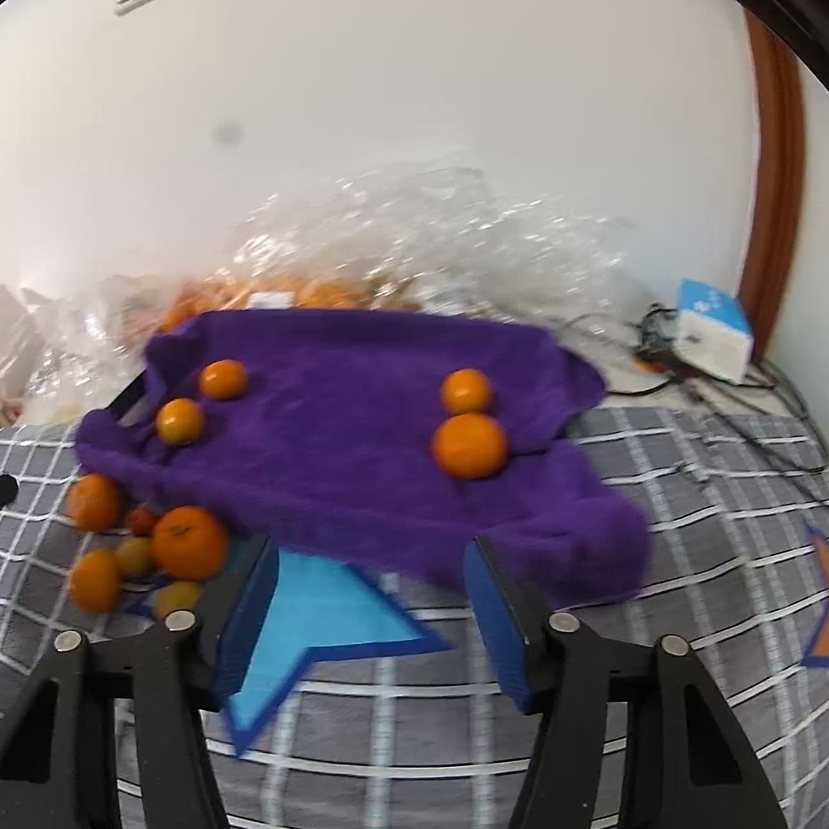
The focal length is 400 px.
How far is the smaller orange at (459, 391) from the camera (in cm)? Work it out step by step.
True size ≈ 3.3 cm
Endpoints: (441, 395), (489, 387)
Size in the image = √((489 - 441)² + (395 - 387)²) = 49 px
Depth = focal length × true size / size in the image = 400 × 3.3 / 49 = 26.9 cm
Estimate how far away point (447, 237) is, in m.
0.363
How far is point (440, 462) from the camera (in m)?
0.228
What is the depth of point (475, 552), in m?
0.100
